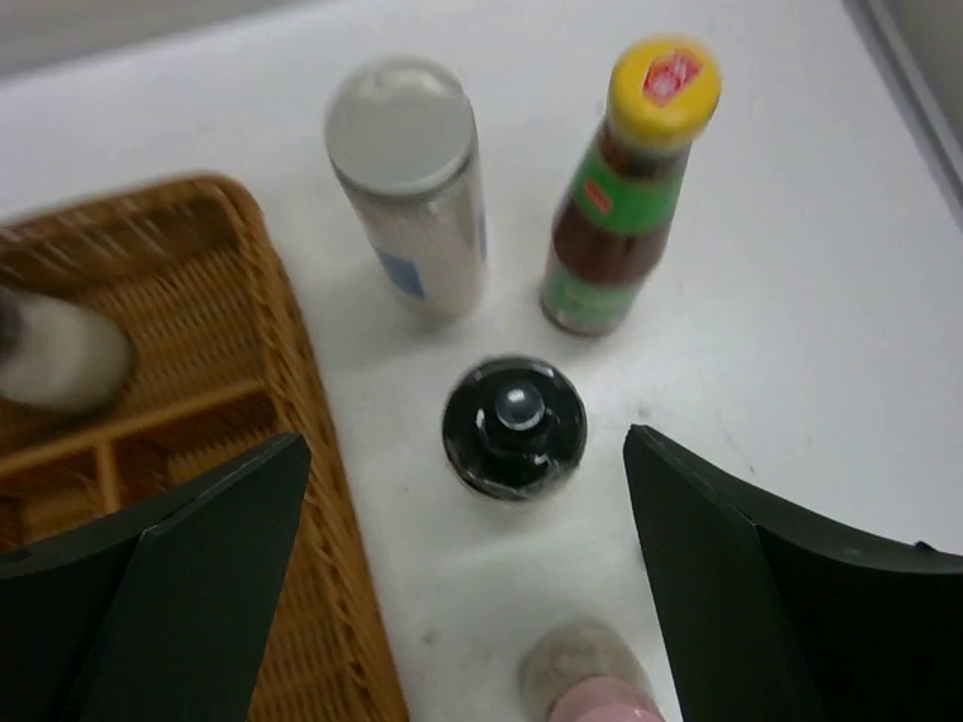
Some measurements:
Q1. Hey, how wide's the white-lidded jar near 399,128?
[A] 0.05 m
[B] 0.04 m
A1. A

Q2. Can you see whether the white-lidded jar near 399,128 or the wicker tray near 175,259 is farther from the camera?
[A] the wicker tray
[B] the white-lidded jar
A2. A

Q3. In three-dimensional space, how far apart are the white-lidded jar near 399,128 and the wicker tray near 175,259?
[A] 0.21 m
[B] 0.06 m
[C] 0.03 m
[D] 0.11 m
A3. A

